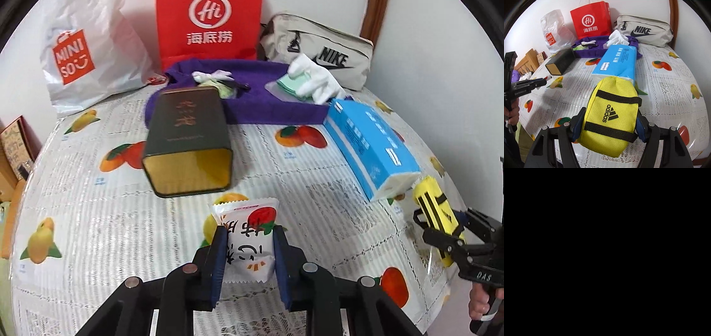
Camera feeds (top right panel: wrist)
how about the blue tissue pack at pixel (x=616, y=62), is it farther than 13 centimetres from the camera Yes.
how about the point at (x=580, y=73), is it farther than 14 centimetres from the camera Yes.
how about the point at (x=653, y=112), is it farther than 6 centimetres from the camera Yes.
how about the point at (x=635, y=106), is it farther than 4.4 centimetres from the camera Yes.
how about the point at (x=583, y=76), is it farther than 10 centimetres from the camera Yes.
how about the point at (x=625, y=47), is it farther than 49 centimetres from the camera No.
